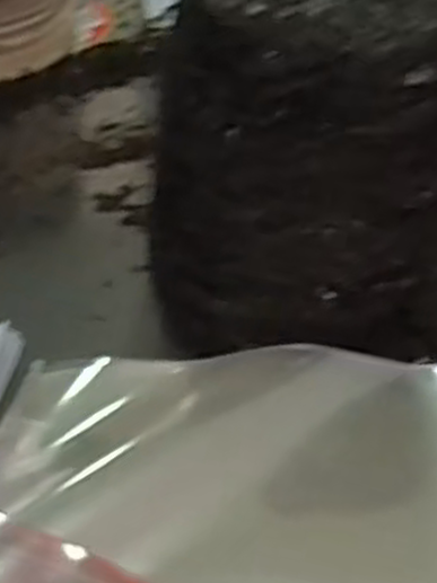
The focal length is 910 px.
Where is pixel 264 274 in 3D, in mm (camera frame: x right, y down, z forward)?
(28, -10, 562)

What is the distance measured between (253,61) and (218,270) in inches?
5.04

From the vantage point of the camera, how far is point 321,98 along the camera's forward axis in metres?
0.497

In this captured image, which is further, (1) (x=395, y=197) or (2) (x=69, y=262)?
(2) (x=69, y=262)

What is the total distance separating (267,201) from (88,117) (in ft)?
1.321

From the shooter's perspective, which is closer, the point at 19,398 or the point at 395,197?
the point at 395,197

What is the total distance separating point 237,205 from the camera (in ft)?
1.767

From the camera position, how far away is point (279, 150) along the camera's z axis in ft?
1.687

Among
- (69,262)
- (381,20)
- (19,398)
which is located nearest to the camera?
(381,20)

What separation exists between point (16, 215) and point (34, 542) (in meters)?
0.356

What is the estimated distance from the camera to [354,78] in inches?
19.33

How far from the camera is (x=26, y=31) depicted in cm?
94.2

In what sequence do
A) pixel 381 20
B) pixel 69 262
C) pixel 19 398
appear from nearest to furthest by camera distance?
pixel 381 20 < pixel 19 398 < pixel 69 262

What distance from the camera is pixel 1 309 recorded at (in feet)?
2.299

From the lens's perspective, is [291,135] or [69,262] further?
[69,262]

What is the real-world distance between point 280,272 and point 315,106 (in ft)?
0.350

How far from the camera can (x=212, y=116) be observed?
0.525m

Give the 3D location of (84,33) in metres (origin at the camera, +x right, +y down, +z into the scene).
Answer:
(-0.143, -0.271, 0.987)

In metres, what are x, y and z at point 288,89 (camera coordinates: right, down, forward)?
(0.036, -0.106, 0.499)

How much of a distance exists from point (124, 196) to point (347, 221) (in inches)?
11.94

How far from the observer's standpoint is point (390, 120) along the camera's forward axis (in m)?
0.504

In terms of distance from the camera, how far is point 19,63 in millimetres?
935

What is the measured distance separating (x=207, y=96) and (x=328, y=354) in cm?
19.8
